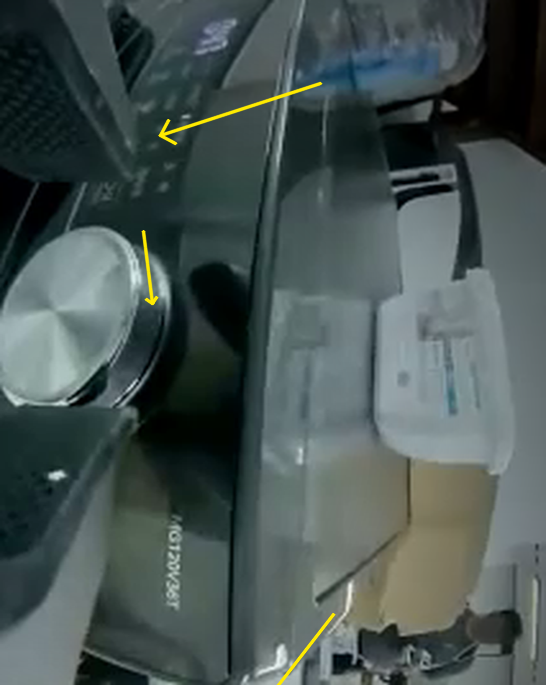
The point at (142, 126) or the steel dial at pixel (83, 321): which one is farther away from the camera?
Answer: The point at (142, 126).
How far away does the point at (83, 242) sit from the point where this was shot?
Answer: 4.3 in.
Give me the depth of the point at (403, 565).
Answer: 27.5 in.
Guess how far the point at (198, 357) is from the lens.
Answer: 4.4 in.
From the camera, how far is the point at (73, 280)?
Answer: 4.3 in.
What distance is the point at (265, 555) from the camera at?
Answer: 4.6 in.
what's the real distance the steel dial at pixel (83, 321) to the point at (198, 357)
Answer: 1.3 in.
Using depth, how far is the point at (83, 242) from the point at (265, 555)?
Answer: 4.3 in.
